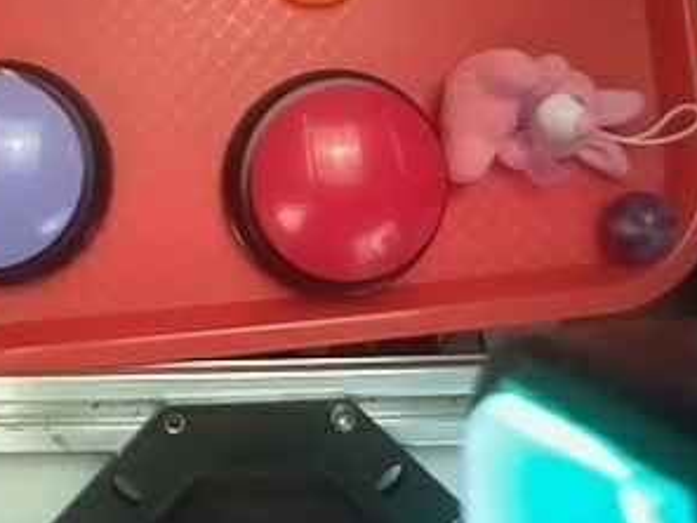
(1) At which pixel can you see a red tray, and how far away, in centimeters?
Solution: (x=184, y=312), 30.4 cm
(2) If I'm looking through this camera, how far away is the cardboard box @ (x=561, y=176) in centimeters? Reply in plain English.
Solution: I'd need a view that shows the cardboard box, and this one doesn't.
